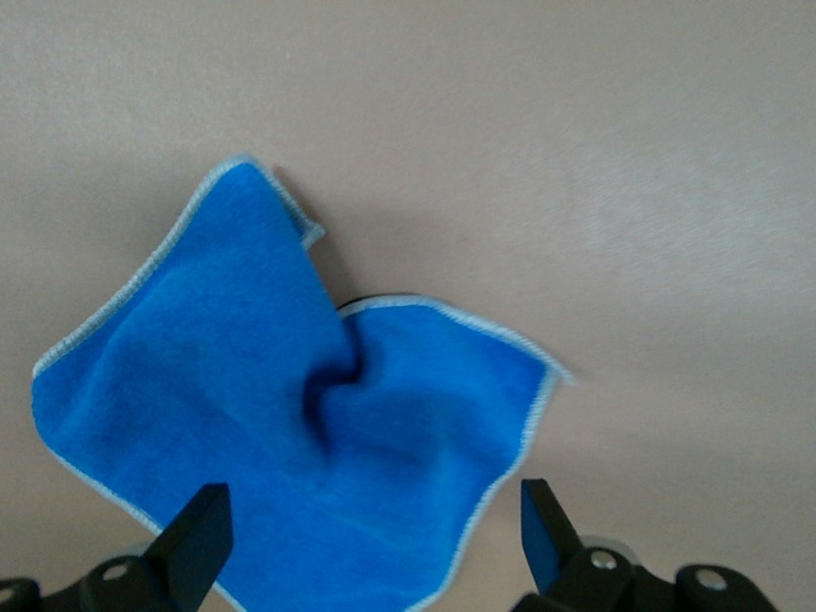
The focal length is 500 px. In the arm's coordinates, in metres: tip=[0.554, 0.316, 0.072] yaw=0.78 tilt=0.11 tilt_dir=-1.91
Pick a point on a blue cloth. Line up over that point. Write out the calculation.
Blue cloth: pixel (364, 427)
Where the gripper would land: (394, 434)
Offset right in the image ≈ -0.012 m
Offset up in the image ≈ 0.003 m
Image right, in the arm's axes = (cos(yaw), sin(yaw)) = (cos(0.78), sin(0.78)) = (0.711, 0.703)
Image up, in the arm's axes = (-sin(yaw), cos(yaw)) = (-0.703, 0.711)
Move = offset right × image right + offset up × image up = -0.012 × (0.711, 0.703) + 0.003 × (-0.703, 0.711) = (-0.011, -0.006) m
Target = tip + move = (0.554, 0.316) + (-0.011, -0.006) = (0.543, 0.310) m
Distance to move = √((-0.011)² + (-0.006)²) = 0.013 m
Lined up to begin with (within 0.02 m)? 0.013 < 0.02, so yes
